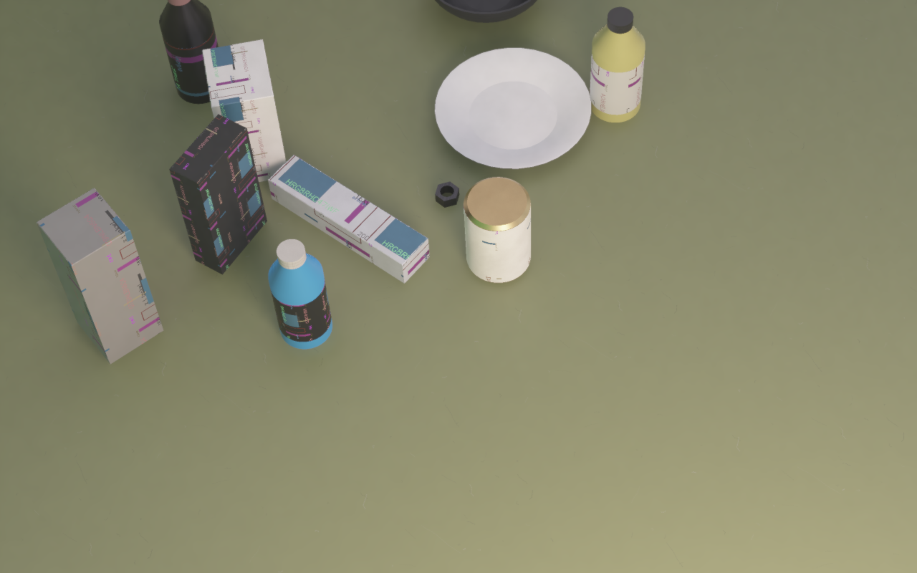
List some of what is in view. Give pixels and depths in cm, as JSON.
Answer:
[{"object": "box", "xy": [247, 99], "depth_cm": 191.6}, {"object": "plate", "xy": [513, 108], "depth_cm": 208.5}]

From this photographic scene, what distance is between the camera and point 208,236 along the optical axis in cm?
190.9

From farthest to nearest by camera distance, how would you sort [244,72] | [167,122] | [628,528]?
[167,122], [244,72], [628,528]

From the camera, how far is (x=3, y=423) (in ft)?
6.124

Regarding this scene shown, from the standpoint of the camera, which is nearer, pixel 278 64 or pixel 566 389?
pixel 566 389

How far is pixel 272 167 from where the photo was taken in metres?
2.023

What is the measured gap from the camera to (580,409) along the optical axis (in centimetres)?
185.1

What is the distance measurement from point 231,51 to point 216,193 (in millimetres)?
190

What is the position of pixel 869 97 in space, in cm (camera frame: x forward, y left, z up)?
(208.0, -50.1, 23.0)

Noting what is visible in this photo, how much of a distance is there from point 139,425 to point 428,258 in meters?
0.379

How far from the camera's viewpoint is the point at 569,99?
6.823 feet

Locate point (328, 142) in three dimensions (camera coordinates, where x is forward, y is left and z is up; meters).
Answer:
(2.070, 0.158, 0.174)

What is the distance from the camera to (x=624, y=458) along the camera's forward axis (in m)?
1.816

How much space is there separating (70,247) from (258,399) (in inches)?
10.64

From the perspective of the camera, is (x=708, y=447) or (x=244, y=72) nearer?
(x=708, y=447)

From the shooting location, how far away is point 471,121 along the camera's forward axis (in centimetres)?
207.6

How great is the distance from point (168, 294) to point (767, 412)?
0.688 metres

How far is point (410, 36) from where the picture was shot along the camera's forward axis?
216.1cm
